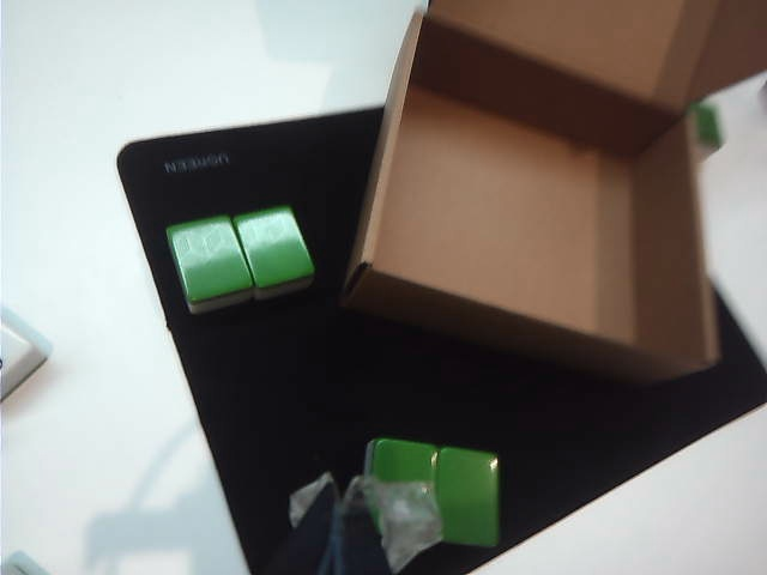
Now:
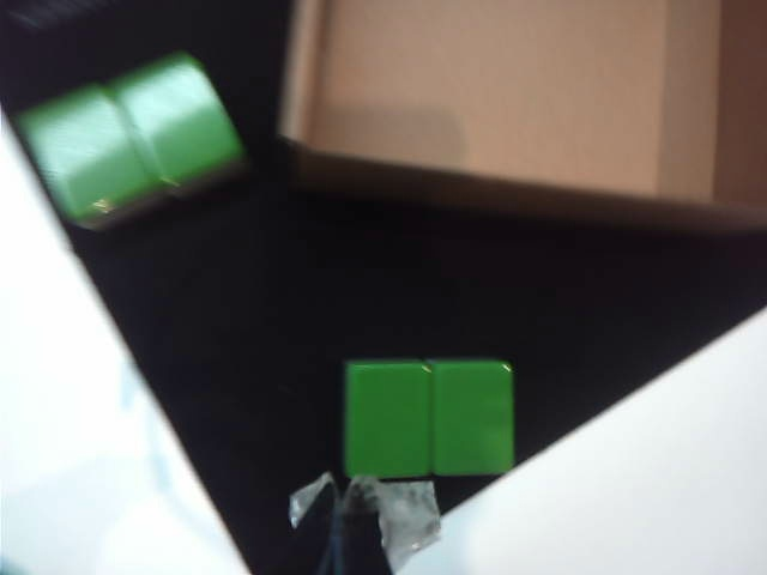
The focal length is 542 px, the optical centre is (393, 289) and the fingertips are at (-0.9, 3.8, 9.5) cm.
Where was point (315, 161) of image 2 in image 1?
[374, 278]
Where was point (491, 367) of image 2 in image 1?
[484, 455]
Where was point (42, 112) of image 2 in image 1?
[181, 226]
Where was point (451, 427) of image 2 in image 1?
[450, 501]
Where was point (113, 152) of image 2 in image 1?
[225, 260]
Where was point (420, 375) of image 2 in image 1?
[429, 454]
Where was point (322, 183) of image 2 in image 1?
[366, 302]
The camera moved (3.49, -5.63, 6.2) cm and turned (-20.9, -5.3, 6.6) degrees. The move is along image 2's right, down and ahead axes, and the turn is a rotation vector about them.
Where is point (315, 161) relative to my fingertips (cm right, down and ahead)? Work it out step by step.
In image 1: (374, 278)
Lens distortion: small
Without the rotation = (374, 278) rotated by (20.9, 5.3, -6.6) degrees = (412, 69)
Parallax in x = 412 - 315 = 97 px
Pixels from centre = 412 - 393 = 19 px
Depth = (focal length × move right - pixels from centre × move ahead) / parallax = (542 × 3.49 - 19 × 6.2) / 97 = (1891.58 - 117.8) / 97 = 1773.78 / 97 = 18.3 cm
Right of the camera = (x - centre x) × depth / focal length = (315 - 393) × 18.3 / 542 = -2.6 cm
Down from the camera = (y - centre y) × depth / focal length = (161 - 289) × 18.3 / 542 = -4.3 cm
From the fingertips = (right, down, depth) - fingertips = (-2.6, -4.3, 18.3) - (-0.9, 3.8, 9.5) = (-1.7, -8.1, 8.8) cm
Between the fingers? no
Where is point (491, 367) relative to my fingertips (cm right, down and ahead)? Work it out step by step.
In image 1: (484, 455)
Lens distortion: small
Without the rotation = (484, 455) rotated by (20.9, 5.3, -6.6) degrees = (539, 240)
Parallax in y = 240 - 367 = -127 px
Pixels from centre = 240 - 289 = -49 px
Depth = (focal length × move down - pixels from centre × move ahead) / parallax = (542 × (-5.63) - (-49) × 6.2) / (-127) = (-3051.46 - (-303.8)) / (-127) = -2747.66 / (-127) = 21.6 cm
Right of the camera = (x - centre x) × depth / focal length = (491 - 393) × 21.6 / 542 = 3.9 cm
Down from the camera = (y - centre y) × depth / focal length = (367 - 289) × 21.6 / 542 = 3.1 cm
From the fingertips = (right, down, depth) - fingertips = (3.9, 3.1, 21.6) - (-0.9, 3.8, 9.5) = (4.8, -0.7, 12.1) cm
Between the fingers? no
